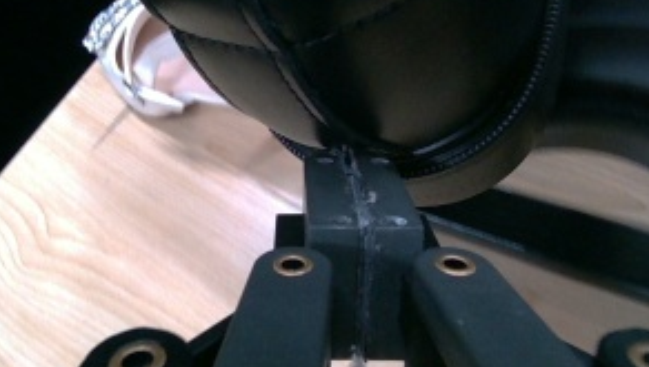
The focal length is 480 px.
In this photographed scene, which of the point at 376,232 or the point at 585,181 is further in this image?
the point at 585,181

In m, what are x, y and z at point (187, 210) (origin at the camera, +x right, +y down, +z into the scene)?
(-0.086, 0.017, 0.300)

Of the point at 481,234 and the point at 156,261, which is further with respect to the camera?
the point at 156,261

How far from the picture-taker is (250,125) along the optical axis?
31.6 cm

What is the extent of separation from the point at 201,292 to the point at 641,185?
0.228 metres

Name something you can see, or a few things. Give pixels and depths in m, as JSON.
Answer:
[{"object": "black shoe", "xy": [358, 18], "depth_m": 0.077}]

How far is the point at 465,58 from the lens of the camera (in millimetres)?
91

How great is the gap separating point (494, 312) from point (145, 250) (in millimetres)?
268

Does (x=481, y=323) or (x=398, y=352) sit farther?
(x=398, y=352)

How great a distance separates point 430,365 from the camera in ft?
0.243

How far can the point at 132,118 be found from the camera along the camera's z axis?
35.5cm

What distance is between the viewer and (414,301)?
76 mm

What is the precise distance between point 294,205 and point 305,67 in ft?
0.644

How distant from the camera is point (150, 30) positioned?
1.129 feet

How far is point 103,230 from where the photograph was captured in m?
0.314

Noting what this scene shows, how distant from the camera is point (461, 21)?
0.083 metres

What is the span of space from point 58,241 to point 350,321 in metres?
0.299

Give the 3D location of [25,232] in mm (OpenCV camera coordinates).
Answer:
(-213, 35, 335)
